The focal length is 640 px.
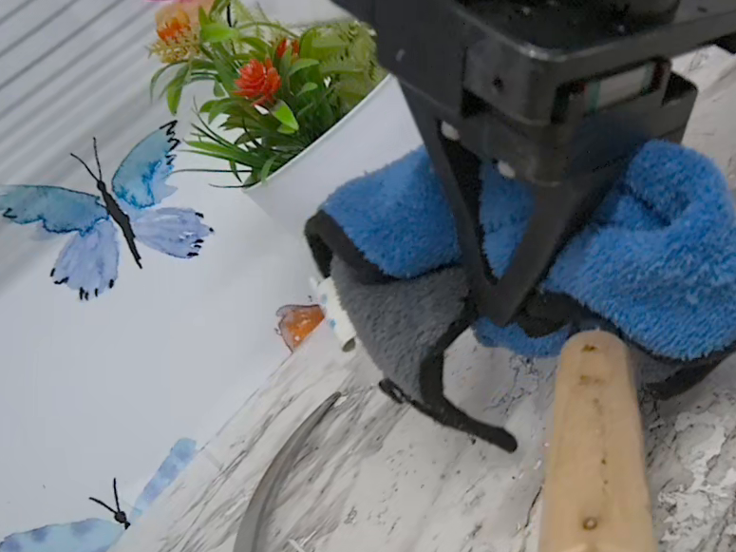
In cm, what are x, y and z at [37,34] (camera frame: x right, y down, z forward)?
(-20.5, -14.4, 55.8)

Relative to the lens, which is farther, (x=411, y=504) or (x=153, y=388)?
(x=153, y=388)

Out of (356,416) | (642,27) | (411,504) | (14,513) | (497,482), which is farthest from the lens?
(14,513)

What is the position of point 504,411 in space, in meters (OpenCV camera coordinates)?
(0.063, 0.059, 0.291)

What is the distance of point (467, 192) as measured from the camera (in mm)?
192

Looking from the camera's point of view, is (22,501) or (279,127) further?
(22,501)

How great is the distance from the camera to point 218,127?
1.417ft

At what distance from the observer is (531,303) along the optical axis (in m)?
0.188

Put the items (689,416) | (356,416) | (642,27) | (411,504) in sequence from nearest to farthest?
(642,27), (689,416), (411,504), (356,416)

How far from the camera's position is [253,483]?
0.432 m

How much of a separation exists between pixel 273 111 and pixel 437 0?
269 mm

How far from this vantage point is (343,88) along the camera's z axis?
1.401 feet

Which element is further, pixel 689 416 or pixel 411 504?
pixel 411 504

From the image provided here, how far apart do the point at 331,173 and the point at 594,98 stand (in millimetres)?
273

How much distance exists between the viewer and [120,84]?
1.884ft

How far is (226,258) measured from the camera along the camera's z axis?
59.7 cm

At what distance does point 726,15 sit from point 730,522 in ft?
0.428

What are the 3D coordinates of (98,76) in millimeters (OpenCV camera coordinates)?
(-175, -126, 570)

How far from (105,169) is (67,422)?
0.177 metres

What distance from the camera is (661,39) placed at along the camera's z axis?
0.451 feet

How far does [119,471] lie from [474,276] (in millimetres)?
454

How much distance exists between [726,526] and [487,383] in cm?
16.3

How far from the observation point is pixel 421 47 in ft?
0.469
